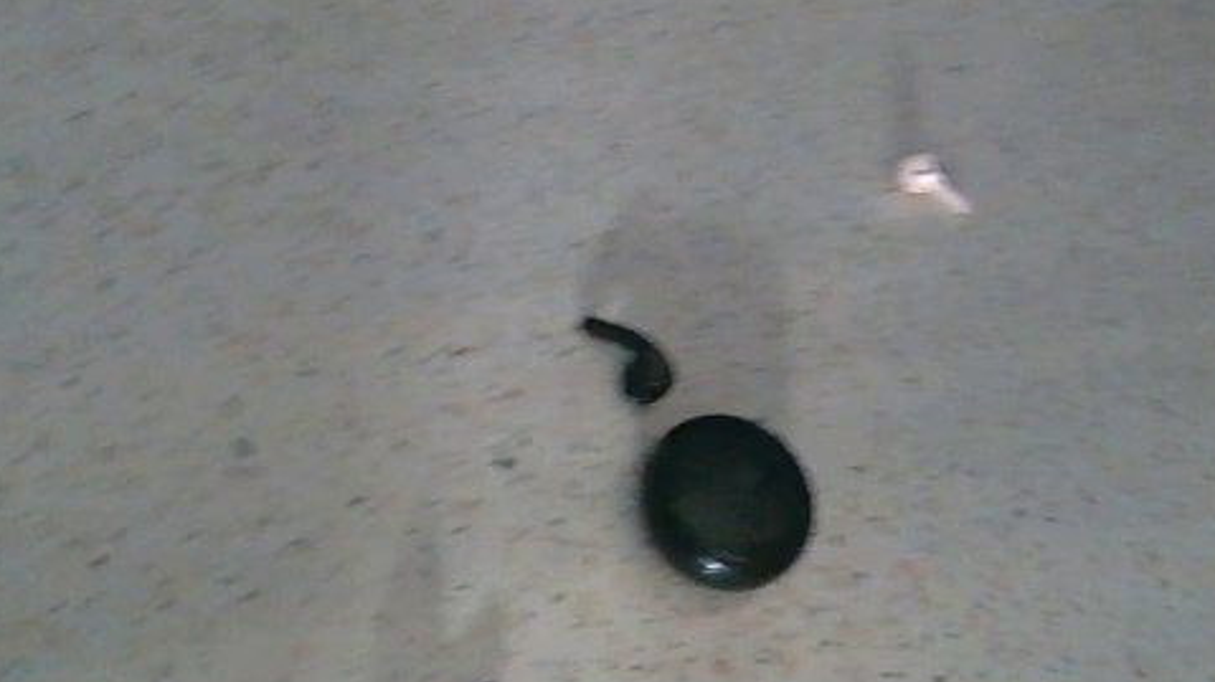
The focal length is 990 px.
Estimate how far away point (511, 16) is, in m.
0.335
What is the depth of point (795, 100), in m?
0.369
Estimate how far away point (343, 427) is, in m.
0.250
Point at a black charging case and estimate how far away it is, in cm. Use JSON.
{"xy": [726, 500], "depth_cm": 25.9}
